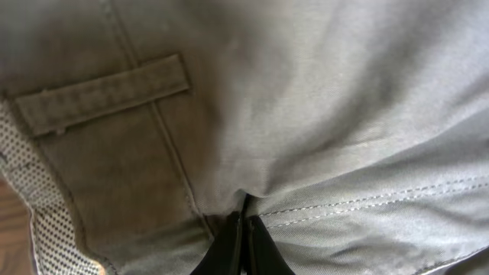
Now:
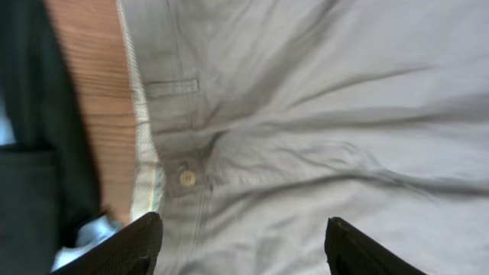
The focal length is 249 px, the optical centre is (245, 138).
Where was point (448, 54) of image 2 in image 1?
out of view
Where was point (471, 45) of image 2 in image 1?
out of view
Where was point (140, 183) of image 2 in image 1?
out of view
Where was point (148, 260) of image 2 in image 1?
on the gripper
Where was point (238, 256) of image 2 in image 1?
out of view
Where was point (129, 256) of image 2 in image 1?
on the gripper
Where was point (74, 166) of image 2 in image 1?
out of view
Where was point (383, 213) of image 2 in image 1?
out of view
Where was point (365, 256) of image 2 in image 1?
on the gripper
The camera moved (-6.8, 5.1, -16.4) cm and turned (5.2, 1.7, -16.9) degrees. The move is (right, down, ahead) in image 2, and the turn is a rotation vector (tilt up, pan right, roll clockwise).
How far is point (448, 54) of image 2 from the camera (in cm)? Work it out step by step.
Same point in image 1: out of view, so can't triangulate
Depth: about 25.8 cm
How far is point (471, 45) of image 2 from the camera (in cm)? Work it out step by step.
Same point in image 1: out of view, so can't triangulate
Depth: about 25.7 cm
